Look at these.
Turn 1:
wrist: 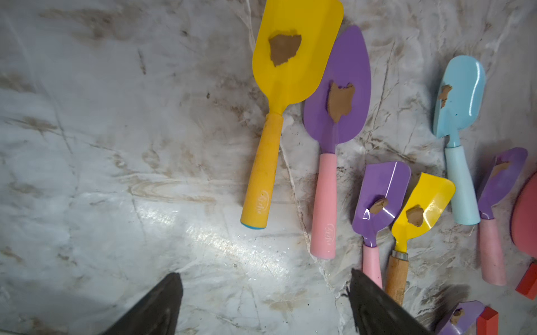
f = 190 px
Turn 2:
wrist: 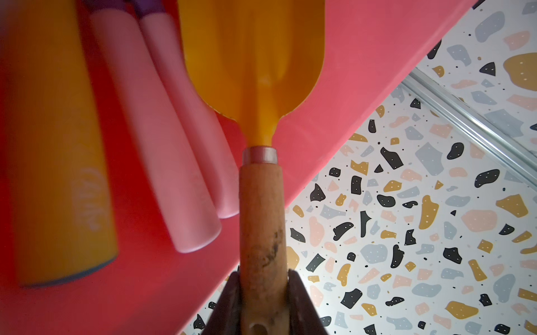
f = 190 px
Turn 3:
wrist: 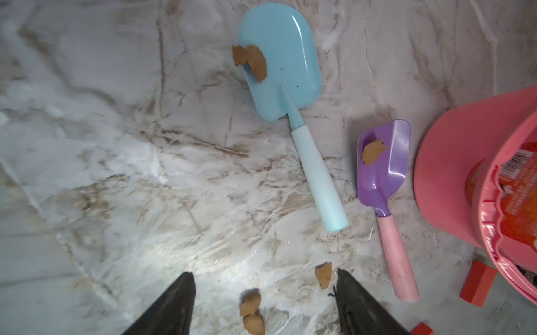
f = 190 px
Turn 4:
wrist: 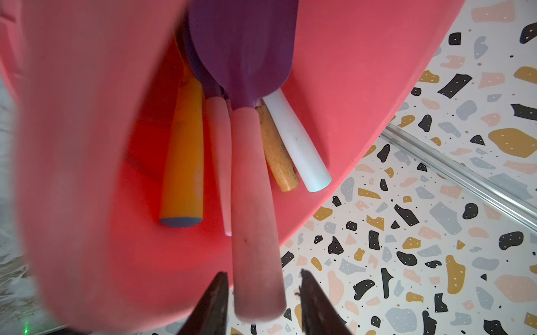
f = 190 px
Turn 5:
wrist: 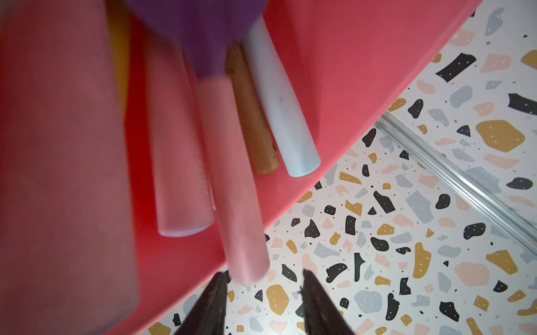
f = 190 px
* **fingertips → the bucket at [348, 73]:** 5.3 inches
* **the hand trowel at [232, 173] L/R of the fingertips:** left
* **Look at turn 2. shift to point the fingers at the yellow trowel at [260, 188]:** 0.1 inches left, then 1.8 inches up
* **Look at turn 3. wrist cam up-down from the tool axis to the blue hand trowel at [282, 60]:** 3.8 inches up
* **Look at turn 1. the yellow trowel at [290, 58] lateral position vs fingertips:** 0.9 inches right
